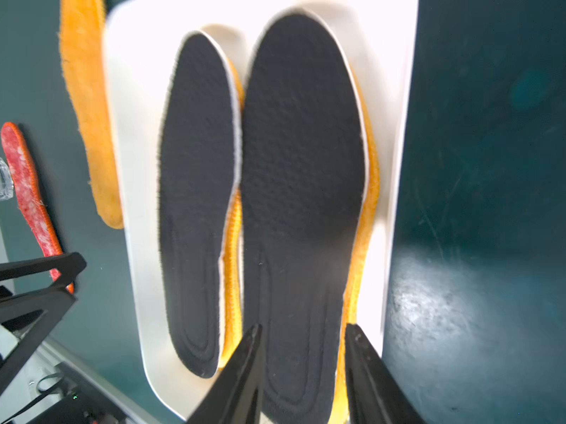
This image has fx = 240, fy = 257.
What's the range from the camera to the shallow white plastic tray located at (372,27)? Answer: 11.5 cm.
Which way and how far, horizontally and vertically, to line the fingers up with the shallow white plastic tray? Answer: 3.2 cm right, then 10.9 cm up.
